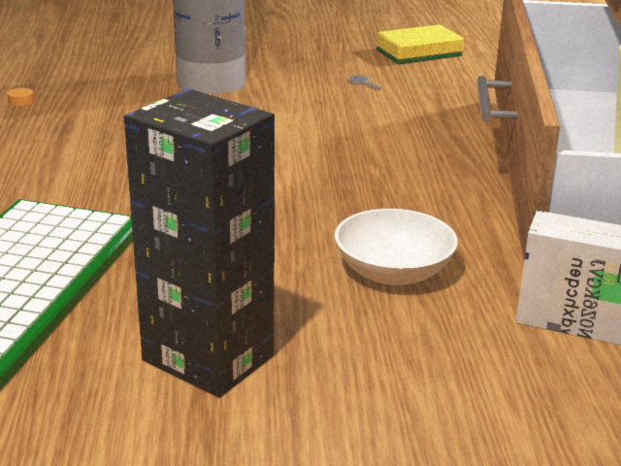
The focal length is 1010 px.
Q: How far is the bowl located at (x=395, y=245) away from the box located at (x=203, y=236)? No need to be exact.
A: 0.29 m
Q: camera to the bowl located at (x=395, y=245) longer than camera to the cap located at (x=20, y=96)?
A: Nope
Q: Which lies at the greater depth: the sponge located at (x=419, y=44) or the point at (x=121, y=316)?
A: The sponge located at (x=419, y=44)
Q: What's the depth of the box located at (x=203, y=236) in this frame? No need to be exact.
A: 0.67 m
Q: In the actual world, the point at (x=585, y=210) is how far from the sponge located at (x=419, y=44)? No need to be exact.
A: 0.60 m
